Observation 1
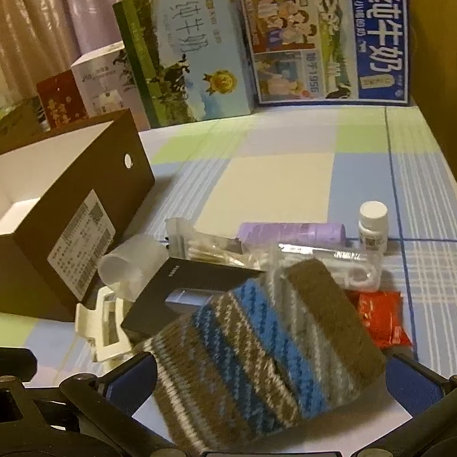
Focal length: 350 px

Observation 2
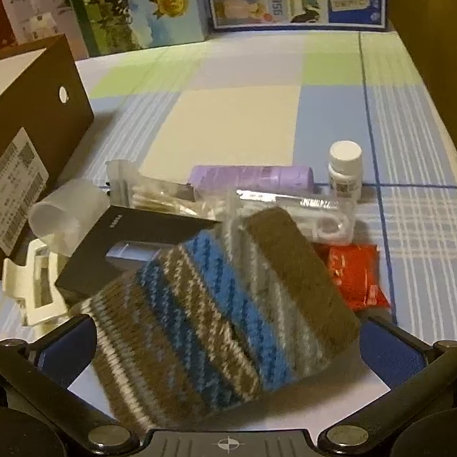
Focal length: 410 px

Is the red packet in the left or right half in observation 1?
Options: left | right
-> right
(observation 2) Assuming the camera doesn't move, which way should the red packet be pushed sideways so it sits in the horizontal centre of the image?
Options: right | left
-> left
